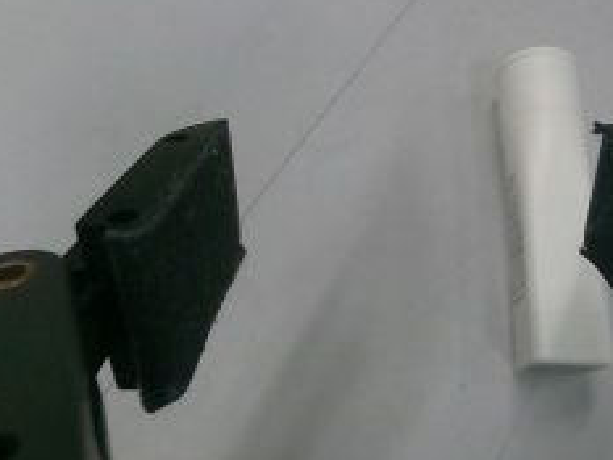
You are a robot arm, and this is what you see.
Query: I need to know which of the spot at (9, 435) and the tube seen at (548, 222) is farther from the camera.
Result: The tube seen at (548, 222).
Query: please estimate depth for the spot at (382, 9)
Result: 19.3 centimetres.
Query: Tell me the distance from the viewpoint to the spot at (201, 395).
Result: 15.0 centimetres.
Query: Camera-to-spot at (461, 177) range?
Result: 16.8 centimetres.
